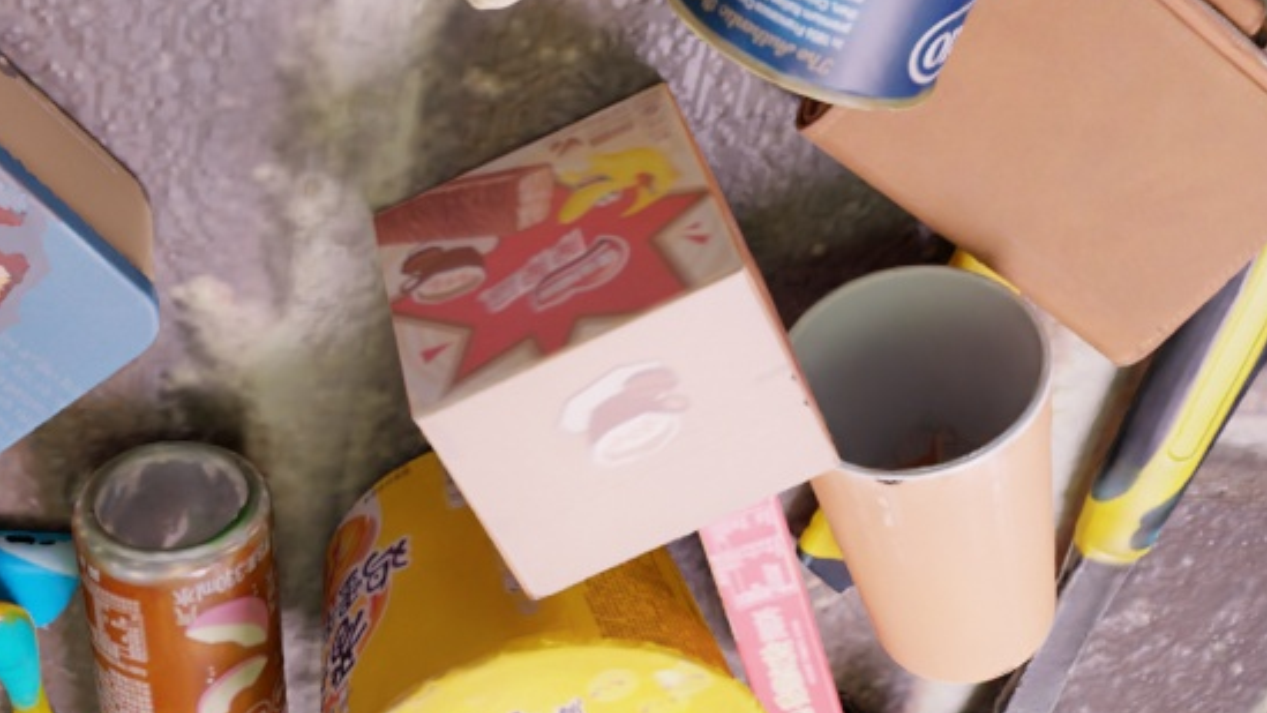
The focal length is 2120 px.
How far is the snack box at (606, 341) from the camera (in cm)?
57.7
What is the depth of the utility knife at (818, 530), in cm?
66.9
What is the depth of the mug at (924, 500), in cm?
63.5
